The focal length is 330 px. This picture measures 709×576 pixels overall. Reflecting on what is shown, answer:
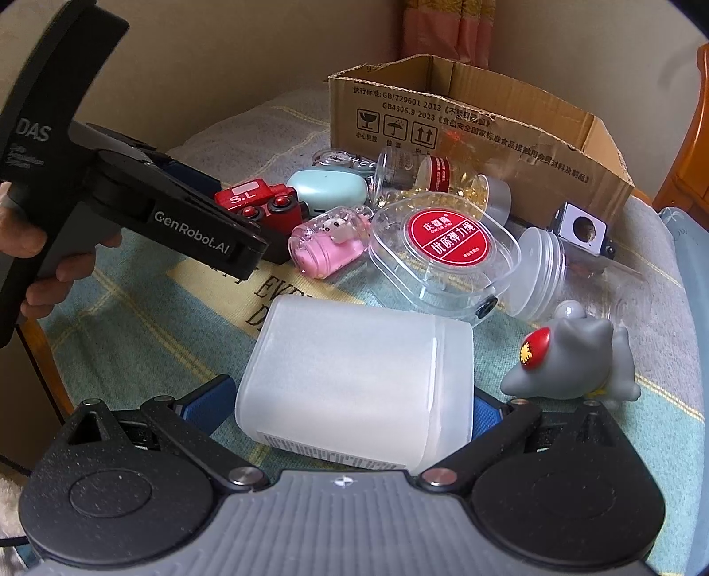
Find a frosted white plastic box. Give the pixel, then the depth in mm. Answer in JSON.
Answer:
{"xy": [359, 386], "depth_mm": 112}

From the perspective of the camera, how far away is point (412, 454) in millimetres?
100

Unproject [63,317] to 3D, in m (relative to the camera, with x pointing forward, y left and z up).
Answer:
(0.168, 0.195, -0.009)

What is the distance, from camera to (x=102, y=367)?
15.0 cm

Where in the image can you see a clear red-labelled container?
(448, 253)

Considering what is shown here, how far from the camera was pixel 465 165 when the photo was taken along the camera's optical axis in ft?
0.732

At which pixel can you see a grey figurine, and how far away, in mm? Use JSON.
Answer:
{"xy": [576, 359], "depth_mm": 113}

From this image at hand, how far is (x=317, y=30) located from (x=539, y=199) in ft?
1.727

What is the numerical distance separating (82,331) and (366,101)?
0.264 meters

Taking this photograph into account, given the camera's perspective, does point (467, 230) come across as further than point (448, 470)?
Yes

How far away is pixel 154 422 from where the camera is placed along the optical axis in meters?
0.072

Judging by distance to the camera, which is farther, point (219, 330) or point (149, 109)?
point (149, 109)

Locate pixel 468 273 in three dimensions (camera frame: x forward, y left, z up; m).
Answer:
(0.147, -0.059, 0.015)

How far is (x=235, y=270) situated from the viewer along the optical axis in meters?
0.129

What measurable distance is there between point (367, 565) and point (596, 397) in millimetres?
151

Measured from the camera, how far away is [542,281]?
0.142m

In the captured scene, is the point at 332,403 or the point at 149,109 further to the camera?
the point at 149,109

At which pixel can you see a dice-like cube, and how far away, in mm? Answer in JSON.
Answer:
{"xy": [581, 231], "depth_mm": 168}

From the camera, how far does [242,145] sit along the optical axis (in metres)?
0.295

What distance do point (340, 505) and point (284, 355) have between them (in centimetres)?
7.4

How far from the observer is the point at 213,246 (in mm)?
120
